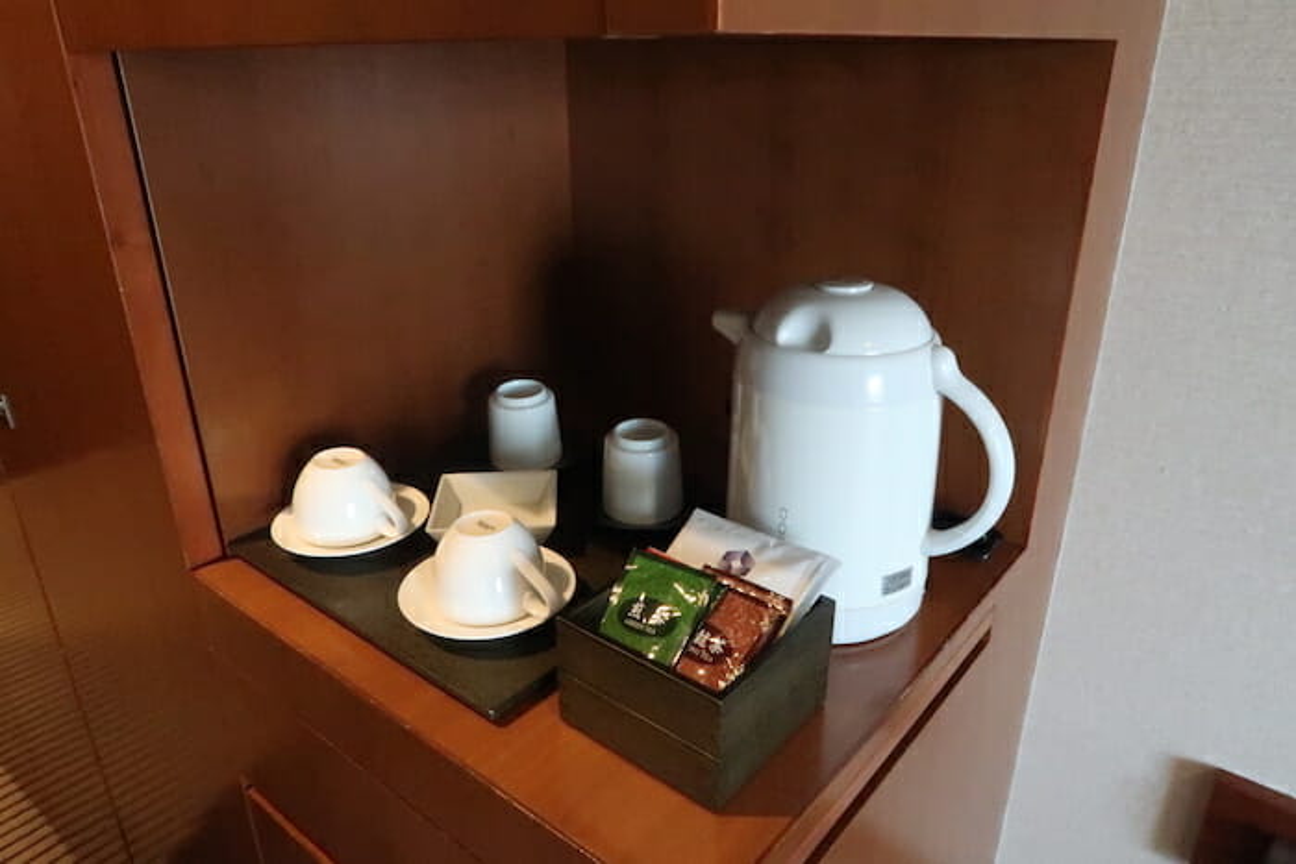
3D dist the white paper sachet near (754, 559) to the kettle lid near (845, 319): 19.2 cm
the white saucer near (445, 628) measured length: 14.4 cm
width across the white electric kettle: 20.5 cm
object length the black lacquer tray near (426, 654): 36.5 cm
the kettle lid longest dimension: 13.1 cm
